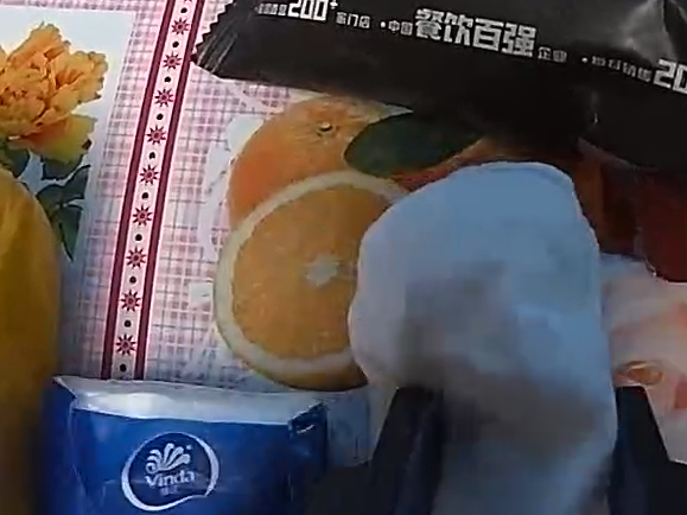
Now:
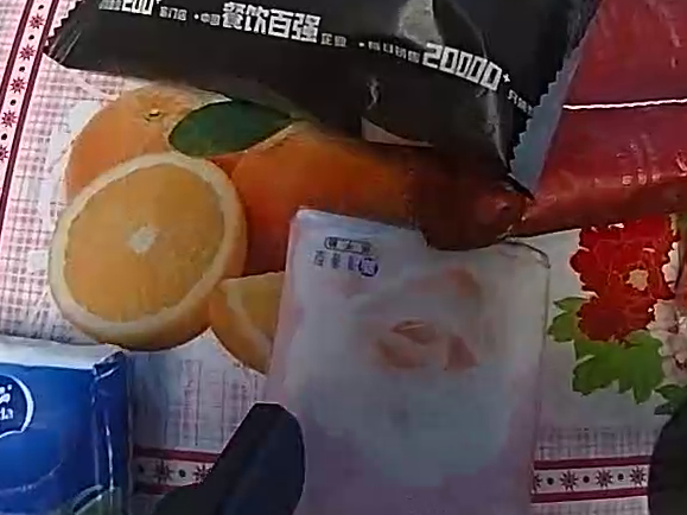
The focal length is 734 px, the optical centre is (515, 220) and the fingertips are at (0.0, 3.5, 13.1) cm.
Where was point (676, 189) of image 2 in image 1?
out of view
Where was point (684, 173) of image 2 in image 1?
out of view
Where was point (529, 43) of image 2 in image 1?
out of view
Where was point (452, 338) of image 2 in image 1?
[678, 378]
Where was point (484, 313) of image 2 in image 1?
out of view
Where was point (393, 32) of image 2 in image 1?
[620, 48]
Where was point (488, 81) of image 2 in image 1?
out of view
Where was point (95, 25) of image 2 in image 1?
[253, 31]
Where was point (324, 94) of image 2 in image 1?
[530, 110]
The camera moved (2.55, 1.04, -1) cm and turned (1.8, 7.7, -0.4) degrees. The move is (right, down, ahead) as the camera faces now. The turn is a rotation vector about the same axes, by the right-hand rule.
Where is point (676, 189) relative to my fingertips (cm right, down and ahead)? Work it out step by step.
Same point in image 1: out of view, so can't triangulate
Estimated depth: about 16.5 cm
Right of the camera = (x - centre x) * depth / focal length = (676 - 515) * 16.5 / 734 = 3.6 cm
Down from the camera = (y - centre y) * depth / focal length = (189 - 220) * 16.5 / 734 = -0.7 cm
From the fingertips = (right, down, depth) - fingertips = (3.6, -0.7, 16.5) - (0.0, 3.5, 13.1) = (3.6, -4.2, 3.4) cm
Between the fingers? no
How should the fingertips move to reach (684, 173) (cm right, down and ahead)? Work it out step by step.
Same point in image 1: out of view, so can't triangulate
Estimated depth: about 16.4 cm
Right of the camera = (x - centre x) * depth / focal length = (684 - 515) * 16.4 / 734 = 3.8 cm
Down from the camera = (y - centre y) * depth / focal length = (173 - 220) * 16.4 / 734 = -1.1 cm
From the fingertips = (right, down, depth) - fingertips = (3.8, -1.1, 16.4) - (0.0, 3.5, 13.1) = (3.8, -4.6, 3.3) cm
Between the fingers? no
